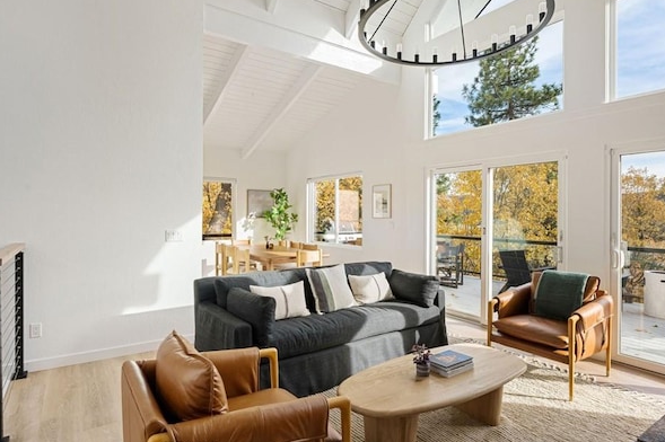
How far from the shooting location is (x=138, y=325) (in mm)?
3787

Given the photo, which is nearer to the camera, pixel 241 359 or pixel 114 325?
pixel 241 359

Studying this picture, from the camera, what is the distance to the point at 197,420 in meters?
1.35

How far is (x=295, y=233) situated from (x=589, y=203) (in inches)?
228

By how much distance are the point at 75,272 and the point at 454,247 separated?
420cm

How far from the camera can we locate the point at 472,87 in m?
4.91

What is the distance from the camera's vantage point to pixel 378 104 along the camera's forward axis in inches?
244

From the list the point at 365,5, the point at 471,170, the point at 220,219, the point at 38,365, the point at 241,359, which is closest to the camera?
the point at 241,359

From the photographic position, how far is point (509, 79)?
4.50 m

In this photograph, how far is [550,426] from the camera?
8.31 ft

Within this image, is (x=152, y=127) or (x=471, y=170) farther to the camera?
(x=471, y=170)

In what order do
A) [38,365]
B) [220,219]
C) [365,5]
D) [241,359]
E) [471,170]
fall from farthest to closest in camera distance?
[220,219]
[471,170]
[38,365]
[365,5]
[241,359]

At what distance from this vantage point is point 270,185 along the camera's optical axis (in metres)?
8.60

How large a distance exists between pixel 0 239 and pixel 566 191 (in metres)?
5.07

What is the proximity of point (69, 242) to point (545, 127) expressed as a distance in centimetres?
468

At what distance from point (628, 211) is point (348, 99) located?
14.9 ft

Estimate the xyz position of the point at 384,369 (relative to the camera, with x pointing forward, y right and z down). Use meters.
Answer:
(2.46, 0.32, 0.92)

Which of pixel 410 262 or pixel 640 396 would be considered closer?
pixel 640 396

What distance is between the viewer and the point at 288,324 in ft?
10.00

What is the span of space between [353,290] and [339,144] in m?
3.89

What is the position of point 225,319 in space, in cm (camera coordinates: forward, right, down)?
(287, -78, 72)

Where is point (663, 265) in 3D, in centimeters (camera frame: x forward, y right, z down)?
(337, 280, 38)

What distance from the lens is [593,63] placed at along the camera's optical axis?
146 inches
